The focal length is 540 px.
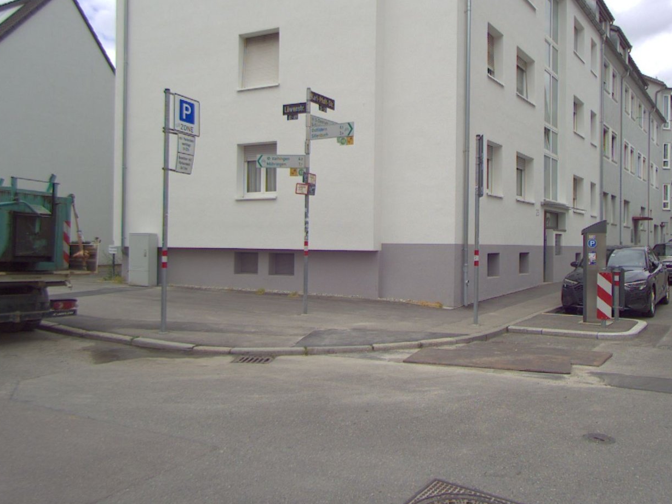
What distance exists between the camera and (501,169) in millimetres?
13804

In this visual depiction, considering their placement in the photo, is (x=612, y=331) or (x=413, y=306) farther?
(x=413, y=306)

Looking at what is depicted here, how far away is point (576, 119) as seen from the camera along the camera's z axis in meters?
20.0

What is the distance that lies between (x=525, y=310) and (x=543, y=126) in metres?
10.3

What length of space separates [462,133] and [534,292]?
14.7 feet

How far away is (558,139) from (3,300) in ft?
54.8

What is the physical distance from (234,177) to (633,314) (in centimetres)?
990

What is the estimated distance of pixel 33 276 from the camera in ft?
26.2

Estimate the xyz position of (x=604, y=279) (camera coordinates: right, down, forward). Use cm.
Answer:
(448, 44, 876)

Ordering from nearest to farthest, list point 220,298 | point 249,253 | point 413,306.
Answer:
point 413,306
point 220,298
point 249,253

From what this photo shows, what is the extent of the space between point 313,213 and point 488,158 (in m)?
4.75

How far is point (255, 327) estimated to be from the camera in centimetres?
877

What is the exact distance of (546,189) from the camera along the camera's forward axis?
1764 centimetres

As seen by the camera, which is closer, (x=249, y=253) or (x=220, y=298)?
(x=220, y=298)

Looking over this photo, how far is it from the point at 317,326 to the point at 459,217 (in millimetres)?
4573

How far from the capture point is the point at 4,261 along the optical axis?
8.03 m

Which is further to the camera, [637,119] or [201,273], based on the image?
[637,119]

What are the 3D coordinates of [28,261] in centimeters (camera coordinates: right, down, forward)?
(-455, 12, 827)

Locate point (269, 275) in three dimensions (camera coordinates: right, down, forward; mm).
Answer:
(-1683, 569, 14019)

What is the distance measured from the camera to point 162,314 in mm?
9993

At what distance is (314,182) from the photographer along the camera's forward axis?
13.1 m

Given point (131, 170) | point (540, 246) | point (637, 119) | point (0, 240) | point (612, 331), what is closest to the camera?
point (0, 240)

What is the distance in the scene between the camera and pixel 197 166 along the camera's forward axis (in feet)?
48.2
